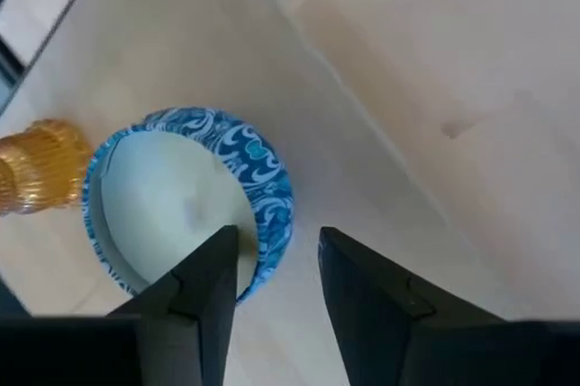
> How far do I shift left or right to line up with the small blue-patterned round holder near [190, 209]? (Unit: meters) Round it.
left by 0.03
